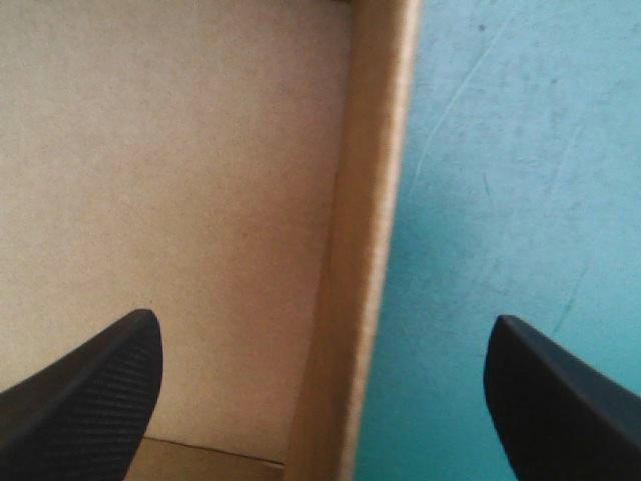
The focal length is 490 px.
the spot at pixel (90, 353) depth estimate (mm) ... 95
the spot at pixel (191, 117) observed depth (mm) ... 180
depth reading for the spot at pixel (147, 462) (mm) ... 192
farther from lens, the spot at pixel (56, 328) or the spot at pixel (347, 129) ... spot at pixel (56, 328)
